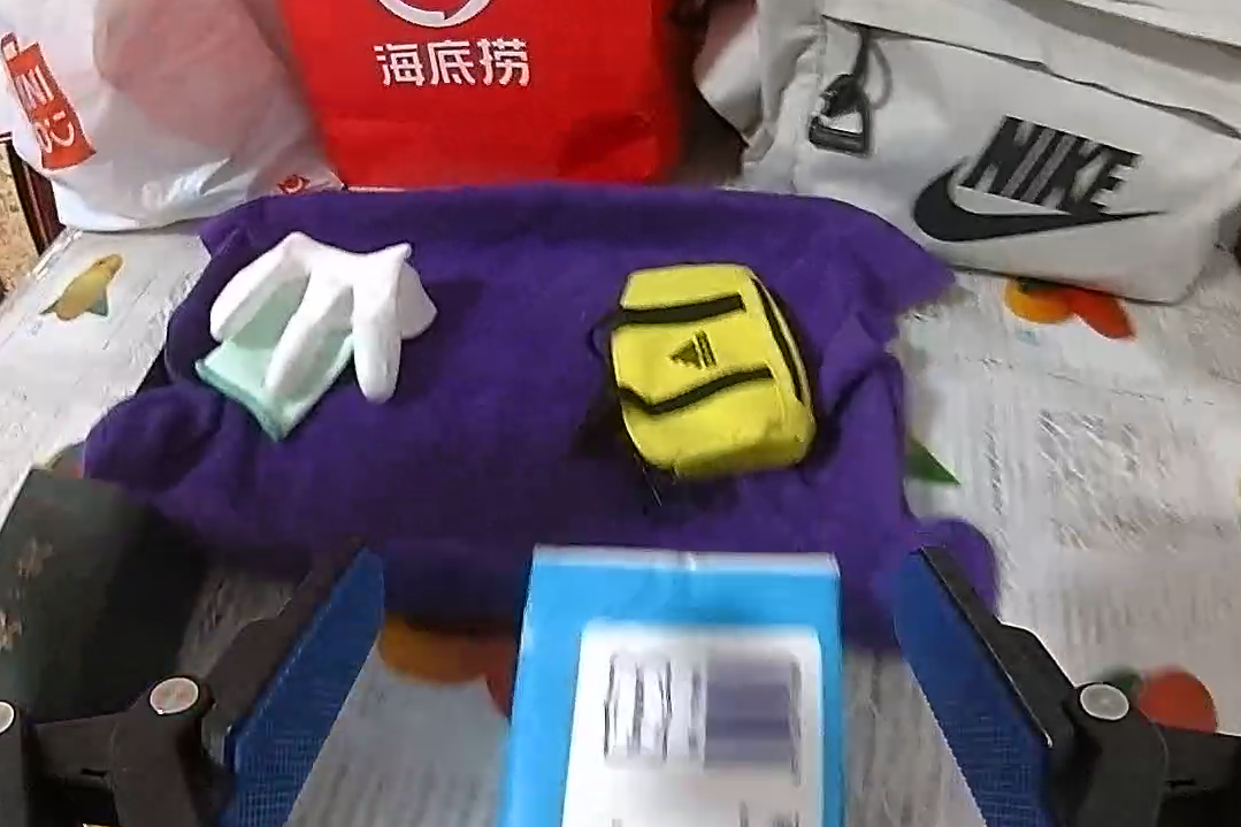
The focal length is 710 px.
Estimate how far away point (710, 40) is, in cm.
36.1
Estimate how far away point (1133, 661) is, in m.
0.208
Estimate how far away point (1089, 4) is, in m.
0.261
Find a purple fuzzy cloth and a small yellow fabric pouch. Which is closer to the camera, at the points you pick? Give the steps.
Purple fuzzy cloth: at (498, 372), depth ≈ 31.5 cm
Small yellow fabric pouch: at (704, 400), depth ≈ 26.3 cm
Compare the depths: 26.3 < 31.5
Closer: small yellow fabric pouch
